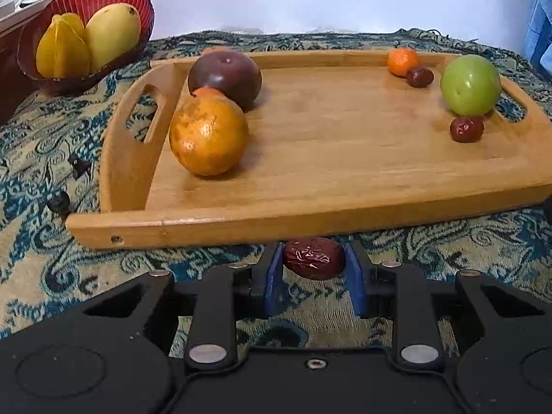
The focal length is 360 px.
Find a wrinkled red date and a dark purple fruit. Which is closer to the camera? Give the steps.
Wrinkled red date: pixel (313, 257), depth ≈ 13.7 cm
Dark purple fruit: pixel (230, 71), depth ≈ 29.1 cm
Depths: 13.7 < 29.1
Answer: wrinkled red date
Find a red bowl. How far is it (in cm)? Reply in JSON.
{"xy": [84, 2], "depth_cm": 46.3}
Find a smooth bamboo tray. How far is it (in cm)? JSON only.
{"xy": [348, 150], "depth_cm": 27.2}
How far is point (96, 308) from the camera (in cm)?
7.2
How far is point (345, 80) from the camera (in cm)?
37.5
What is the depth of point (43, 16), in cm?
41.3
